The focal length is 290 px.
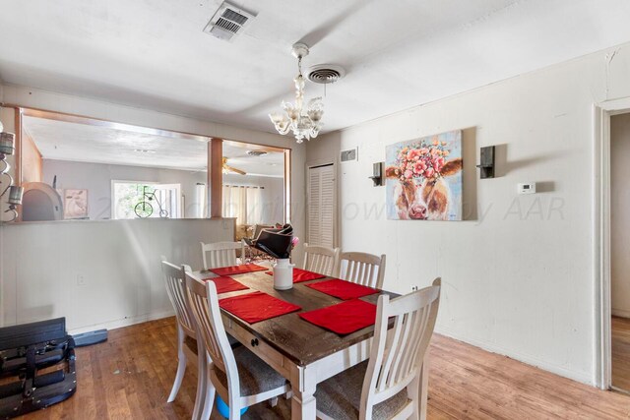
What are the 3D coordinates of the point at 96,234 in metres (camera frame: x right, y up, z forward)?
(-2.20, -0.25, 2.98)

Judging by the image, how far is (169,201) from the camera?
23.8 ft

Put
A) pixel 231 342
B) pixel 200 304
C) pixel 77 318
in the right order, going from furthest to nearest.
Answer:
1. pixel 77 318
2. pixel 231 342
3. pixel 200 304

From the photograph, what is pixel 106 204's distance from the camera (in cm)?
667

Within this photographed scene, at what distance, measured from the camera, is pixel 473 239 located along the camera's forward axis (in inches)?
106

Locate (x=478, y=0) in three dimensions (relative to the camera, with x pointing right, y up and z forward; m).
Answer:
(0.86, 1.09, 1.54)

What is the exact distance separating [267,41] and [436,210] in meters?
2.11

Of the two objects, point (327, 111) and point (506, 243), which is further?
point (327, 111)

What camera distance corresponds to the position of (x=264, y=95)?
283 cm

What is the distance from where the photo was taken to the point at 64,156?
5844mm

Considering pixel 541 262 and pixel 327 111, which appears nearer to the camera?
pixel 541 262

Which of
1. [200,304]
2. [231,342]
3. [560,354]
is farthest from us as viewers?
[560,354]

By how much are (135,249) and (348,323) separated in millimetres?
2786

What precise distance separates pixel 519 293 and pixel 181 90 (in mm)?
3416

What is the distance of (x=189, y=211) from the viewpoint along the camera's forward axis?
7.78 metres

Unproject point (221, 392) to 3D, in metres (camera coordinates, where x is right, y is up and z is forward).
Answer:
(-0.44, -0.87, 1.40)

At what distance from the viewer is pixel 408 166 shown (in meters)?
3.14

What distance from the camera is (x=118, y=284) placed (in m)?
3.09

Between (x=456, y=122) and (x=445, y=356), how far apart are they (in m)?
2.11

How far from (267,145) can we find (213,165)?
85cm

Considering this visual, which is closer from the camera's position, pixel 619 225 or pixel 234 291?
pixel 234 291

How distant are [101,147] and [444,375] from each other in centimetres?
580

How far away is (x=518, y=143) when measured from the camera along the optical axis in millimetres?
2422
